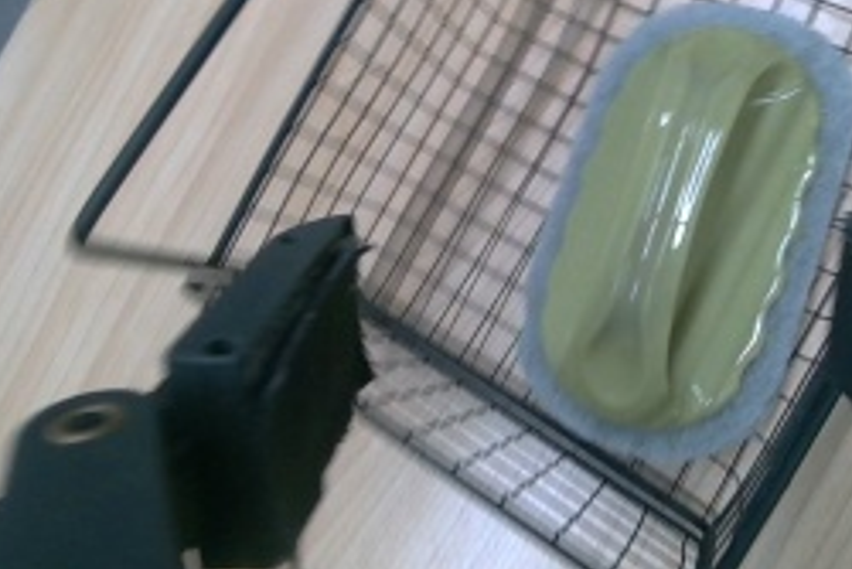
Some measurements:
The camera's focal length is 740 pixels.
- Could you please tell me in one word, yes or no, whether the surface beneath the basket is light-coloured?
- Yes
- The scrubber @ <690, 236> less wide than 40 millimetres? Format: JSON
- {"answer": false}
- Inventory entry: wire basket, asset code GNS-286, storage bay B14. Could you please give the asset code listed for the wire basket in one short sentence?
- The asset code listed for the wire basket is GNS-286.
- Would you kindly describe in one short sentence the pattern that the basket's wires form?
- The wires cross to form a grid of small rectangular openings.
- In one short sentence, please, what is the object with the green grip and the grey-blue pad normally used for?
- It is normally used for scrubbing surfaces clean.
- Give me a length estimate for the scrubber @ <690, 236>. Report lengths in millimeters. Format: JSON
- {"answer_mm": 131}
